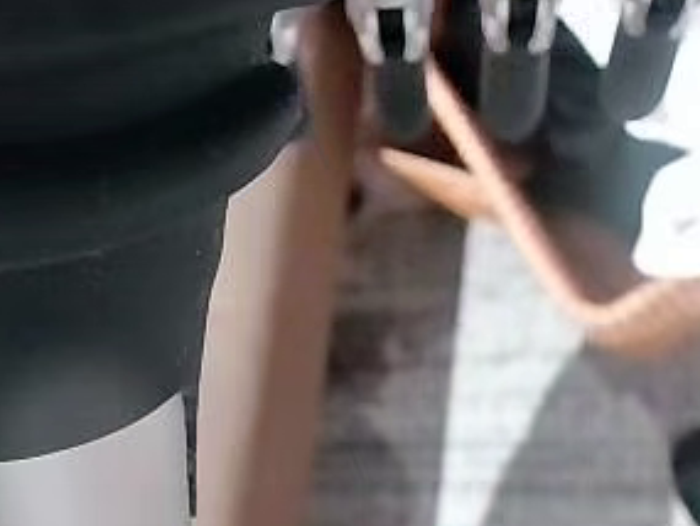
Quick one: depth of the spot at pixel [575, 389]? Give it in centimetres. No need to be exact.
~60 centimetres
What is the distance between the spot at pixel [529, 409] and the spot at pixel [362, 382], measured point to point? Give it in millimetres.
~154 millimetres
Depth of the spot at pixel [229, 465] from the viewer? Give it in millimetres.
~470 millimetres
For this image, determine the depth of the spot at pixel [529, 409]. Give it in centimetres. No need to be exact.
~61 centimetres
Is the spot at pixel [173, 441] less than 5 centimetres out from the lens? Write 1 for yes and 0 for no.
0
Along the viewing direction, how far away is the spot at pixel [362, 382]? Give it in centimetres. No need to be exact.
~69 centimetres
